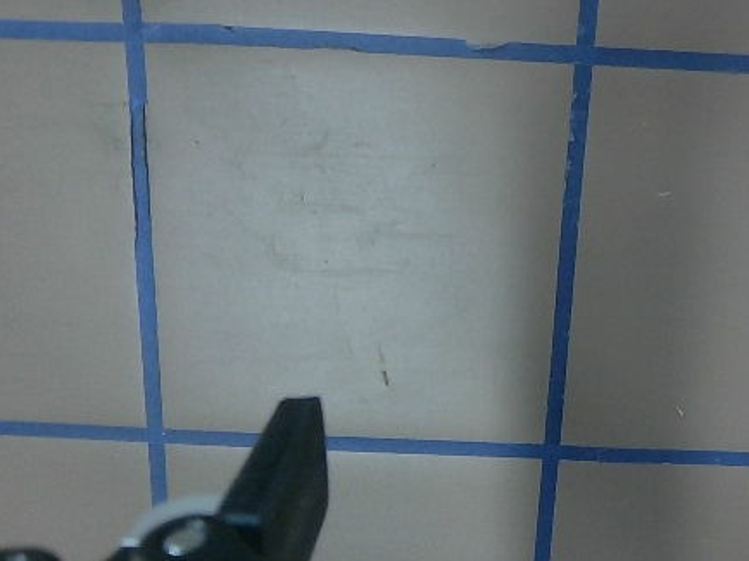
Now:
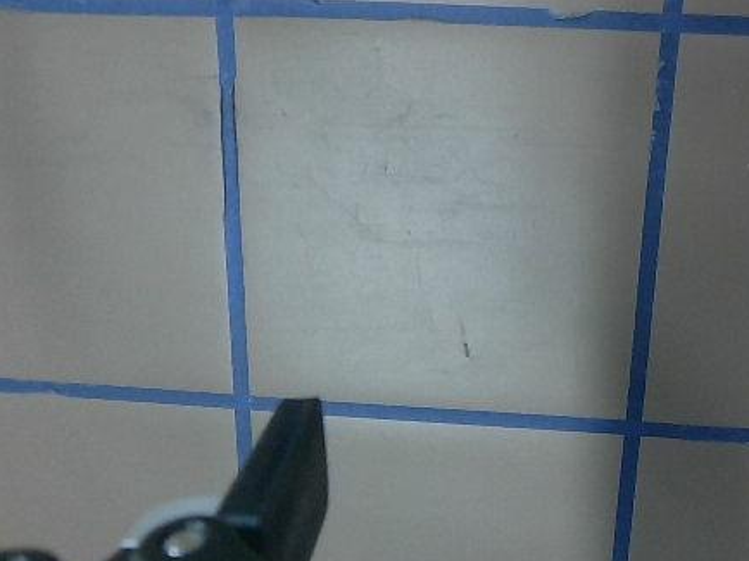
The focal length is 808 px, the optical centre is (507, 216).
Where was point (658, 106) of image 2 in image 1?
[573, 136]
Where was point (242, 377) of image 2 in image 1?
[155, 409]
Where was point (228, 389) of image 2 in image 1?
[141, 422]
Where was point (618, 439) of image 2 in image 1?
[537, 463]
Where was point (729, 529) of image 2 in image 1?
[647, 549]
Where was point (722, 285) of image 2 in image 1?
[637, 311]
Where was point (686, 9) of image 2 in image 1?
[598, 42]
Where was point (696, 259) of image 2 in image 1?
[611, 286]
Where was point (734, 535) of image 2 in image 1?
[652, 555]
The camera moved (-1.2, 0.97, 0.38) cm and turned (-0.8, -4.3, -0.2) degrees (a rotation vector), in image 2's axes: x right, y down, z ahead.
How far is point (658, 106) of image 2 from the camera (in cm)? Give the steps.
Match in image 1: (573, 136)
Lens distortion: small
With the camera's turn undone = (573, 136) rotated by (0.8, 4.3, 0.2) degrees = (635, 124)
Parallax in x = 635 - 658 = -23 px
Pixels from centre = 635 - 507 = 128 px
Depth = (focal length × move right - pixels from centre × move ahead) / parallax = (808 × (-1.2) - 128 × 0.38) / (-23) = (-969.6 - 48.64) / (-23) = -1018.24 / (-23) = 44.3 cm
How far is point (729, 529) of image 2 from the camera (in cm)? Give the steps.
Match in image 1: (647, 549)
Lens distortion: small
With the camera's turn undone = (647, 549) rotated by (0.8, 4.3, 0.2) degrees = (708, 542)
Parallax in x = 708 - 729 = -21 px
Pixels from centre = 708 - 507 = 201 px
Depth = (focal length × move right - pixels from centre × move ahead) / parallax = (808 × (-1.2) - 201 × 0.38) / (-21) = (-969.6 - 76.38) / (-21) = -1045.98 / (-21) = 49.8 cm
